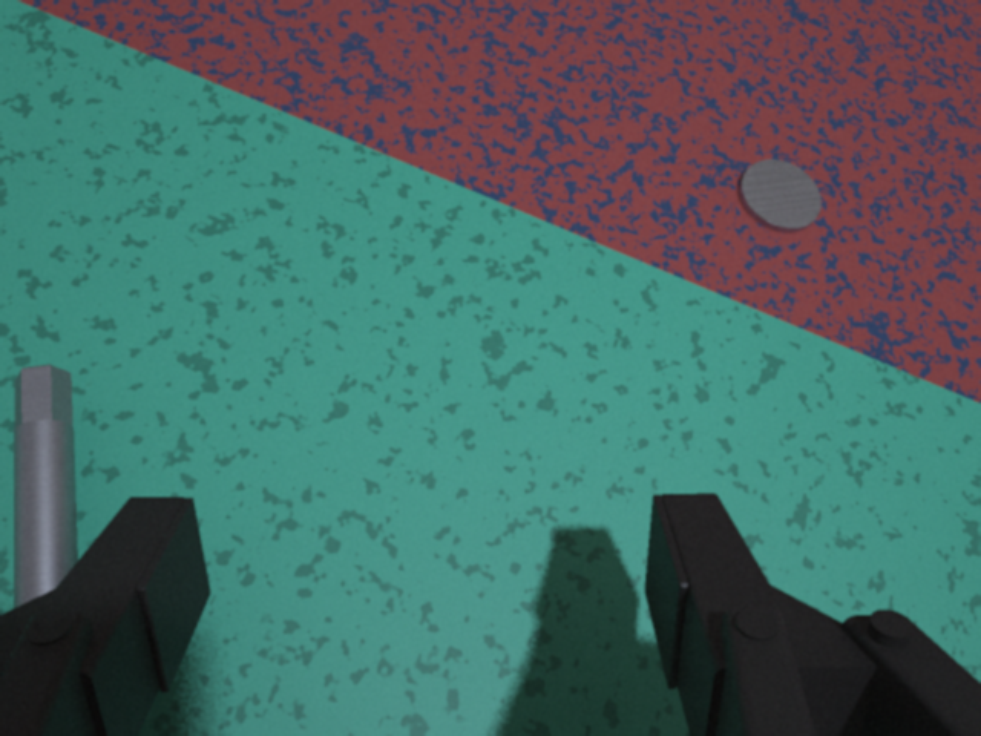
In gripper-forward terms, how far away is the coin at (779,195) from the tips in mm? Answer in JSON. Answer: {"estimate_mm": 89}
Say whether the screwdriver at (43,482) is less than 100 mm from the pincer tips. Answer in JSON. Answer: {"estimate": true}
how far till the fingertips are even with the spot at pixel (911,49)
Answer in mm. Answer in JSON. Answer: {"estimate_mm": 136}
Looking at this wrist-camera photo, should the end effector go up or down to be pointed right at the coin at (779,195)? Answer in JSON. Answer: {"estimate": "up"}
find the forward offset of the spot at pixel (52,157) from the fingertips along the approach axis
Answer in mm. Answer in JSON. Answer: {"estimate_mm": 66}
